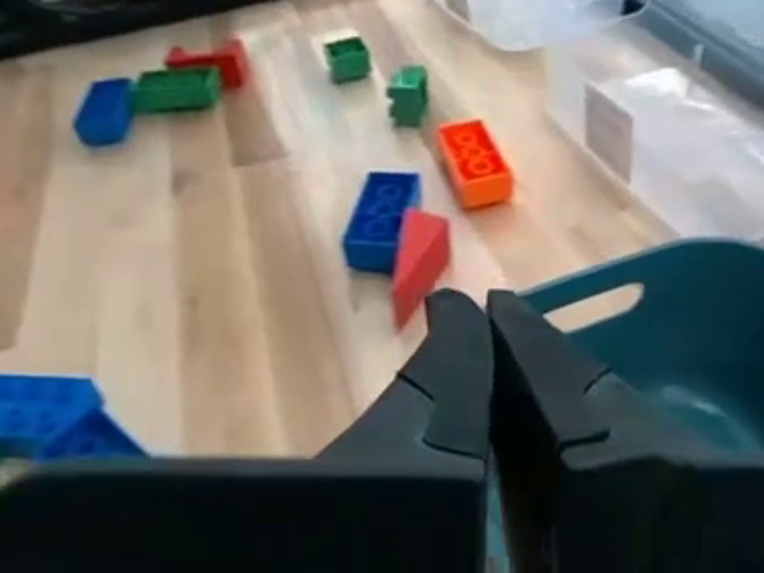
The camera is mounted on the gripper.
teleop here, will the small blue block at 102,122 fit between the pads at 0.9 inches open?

no

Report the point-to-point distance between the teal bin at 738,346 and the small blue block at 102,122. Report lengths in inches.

~17.4 inches

